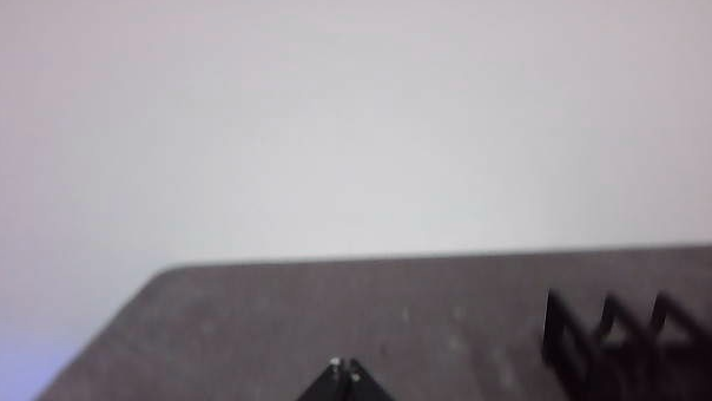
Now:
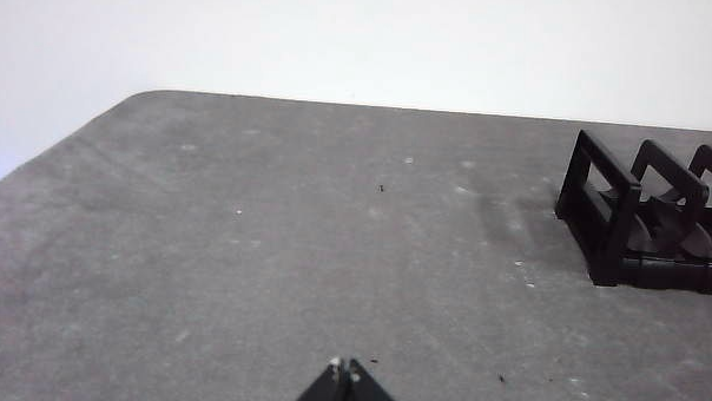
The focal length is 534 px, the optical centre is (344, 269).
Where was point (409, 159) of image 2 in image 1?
[406, 315]
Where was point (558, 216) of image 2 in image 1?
[545, 363]
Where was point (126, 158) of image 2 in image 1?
[155, 348]
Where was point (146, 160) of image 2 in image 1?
[172, 348]
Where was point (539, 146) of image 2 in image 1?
[522, 285]
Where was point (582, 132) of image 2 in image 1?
[551, 292]
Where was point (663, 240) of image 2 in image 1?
[641, 386]
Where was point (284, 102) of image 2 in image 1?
[289, 264]
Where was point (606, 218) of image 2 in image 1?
[582, 374]
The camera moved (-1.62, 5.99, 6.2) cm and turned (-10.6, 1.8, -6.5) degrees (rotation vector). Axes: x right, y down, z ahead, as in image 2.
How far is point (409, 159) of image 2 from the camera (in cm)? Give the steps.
In image 1: (406, 315)
Lens distortion: small
With the camera's turn undone = (406, 315) rotated by (10.6, -1.8, 6.5) degrees = (389, 222)
Shift in y = 222 - 159 = 63 px
Pixels from centre = 222 - 269 = -47 px
Depth = (focal length × move down - pixels from centre × move ahead) / shift = (534 × 5.99 - (-47) × 6.2) / 63 = (3198.66 - (-291.4)) / 63 = 3490.06 / 63 = 55.4 cm
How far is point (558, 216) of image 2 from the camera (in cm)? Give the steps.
In image 1: (545, 363)
Lens distortion: small
With the camera's turn undone = (545, 363) rotated by (10.6, -1.8, 6.5) degrees = (517, 283)
Shift in y = 283 - 216 = 67 px
Pixels from centre = 283 - 269 = 14 px
Depth = (focal length × move down - pixels from centre × move ahead) / shift = (534 × 5.99 - 14 × 6.2) / 67 = (3198.66 - 86.8) / 67 = 3111.86 / 67 = 46.4 cm
